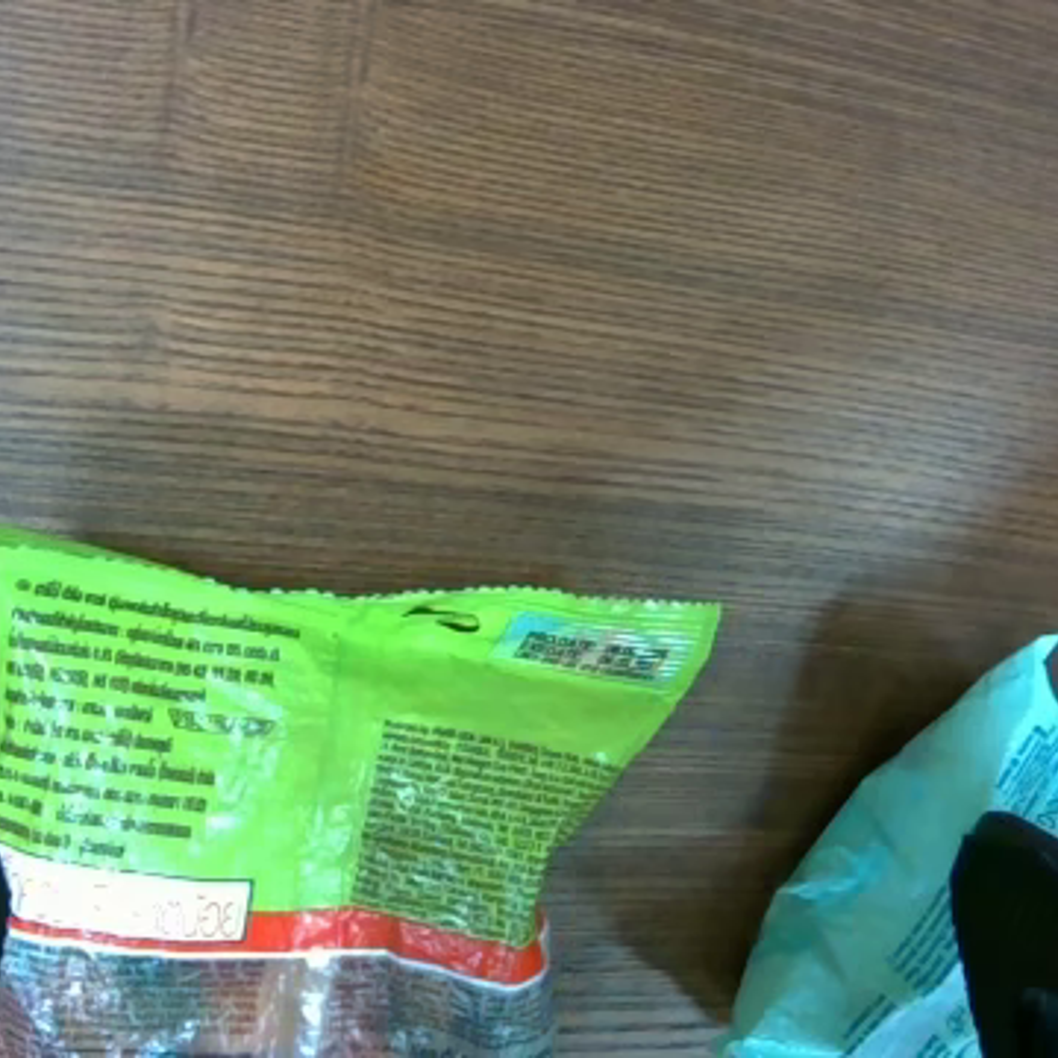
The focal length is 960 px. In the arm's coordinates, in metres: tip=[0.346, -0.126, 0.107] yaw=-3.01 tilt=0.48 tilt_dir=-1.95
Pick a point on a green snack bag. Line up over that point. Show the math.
Green snack bag: at (301, 768)
Going straight down, the gripper lands at: (362, 687)
Error right in the image ≈ -0.011 m
Error up in the image ≈ -0.015 m
Image right, in the arm's axes = (cos(yaw), sin(yaw)) = (cos(-3.01), sin(-3.01)) = (-0.991, -0.131)
Image up, in the arm's axes = (-sin(yaw), cos(yaw)) = (0.131, -0.991)
Move = error right * image right + error up * image up = -0.011 * (-0.991, -0.131) + (-0.015) * (0.131, -0.991) = (0.009, 0.016) m
New position = tip + move = (0.346, -0.126) + (0.009, 0.016) = (0.355, -0.110) m
Length of the move = sqrt(0.009^2 + 0.016^2) = 0.018 m
Lined up already (within 0.02 m)? 0.018 < 0.02, so yes
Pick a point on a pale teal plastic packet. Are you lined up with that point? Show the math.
Pale teal plastic packet: at (850, 980)
Going straight down, the gripper lands at: (362, 687)
Error right in the image ≈ 0.110 m
Error up in the image ≈ -0.071 m
Image right, in the arm's axes = (cos(yaw), sin(yaw)) = (cos(-3.01), sin(-3.01)) = (-0.991, -0.131)
Image up, in the arm's axes = (-sin(yaw), cos(yaw)) = (0.131, -0.991)
Move = error right * image right + error up * image up = 0.110 * (-0.991, -0.131) + (-0.071) * (0.131, -0.991) = (-0.118, 0.056) m
New position = tip + move = (0.346, -0.126) + (-0.118, 0.056) = (0.228, -0.070) m
Length of the move = sqrt((-0.118)^2 + 0.056^2) = 0.131 m
Lined up (within 0.02 m)? 0.131 >= 0.02, so no
